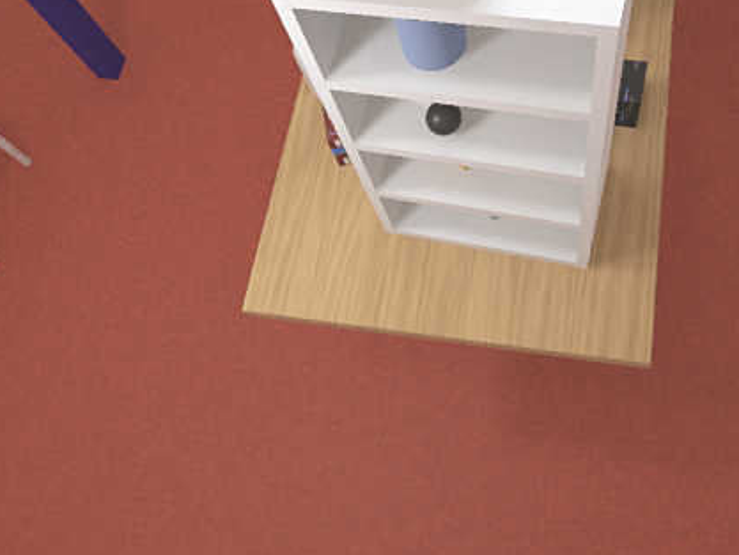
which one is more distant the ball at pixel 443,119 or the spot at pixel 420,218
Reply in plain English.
The spot at pixel 420,218 is farther.
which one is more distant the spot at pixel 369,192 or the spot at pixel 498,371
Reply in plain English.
The spot at pixel 498,371 is farther.
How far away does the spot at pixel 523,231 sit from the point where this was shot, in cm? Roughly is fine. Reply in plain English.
About 112 centimeters.
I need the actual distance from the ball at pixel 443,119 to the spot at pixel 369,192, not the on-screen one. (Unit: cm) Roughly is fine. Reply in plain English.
Best guess: 22 centimeters.
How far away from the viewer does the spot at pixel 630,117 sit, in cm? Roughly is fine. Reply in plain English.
The camera is 113 centimeters from the spot at pixel 630,117.
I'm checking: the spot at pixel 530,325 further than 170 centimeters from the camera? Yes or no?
no
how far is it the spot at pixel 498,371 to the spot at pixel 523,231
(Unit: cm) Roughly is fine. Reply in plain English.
approx 94 centimeters
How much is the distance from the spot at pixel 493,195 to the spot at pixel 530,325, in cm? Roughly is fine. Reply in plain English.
Roughly 21 centimeters.
